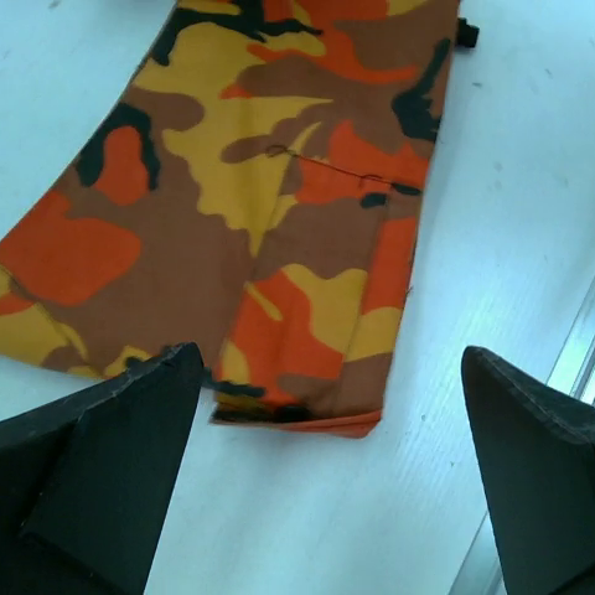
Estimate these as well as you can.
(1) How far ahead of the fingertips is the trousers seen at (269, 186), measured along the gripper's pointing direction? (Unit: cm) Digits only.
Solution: 18.5
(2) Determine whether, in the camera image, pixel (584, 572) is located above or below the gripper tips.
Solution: below
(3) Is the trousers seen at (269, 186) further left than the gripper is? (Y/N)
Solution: Y
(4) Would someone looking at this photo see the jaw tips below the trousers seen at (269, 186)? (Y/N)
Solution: Y
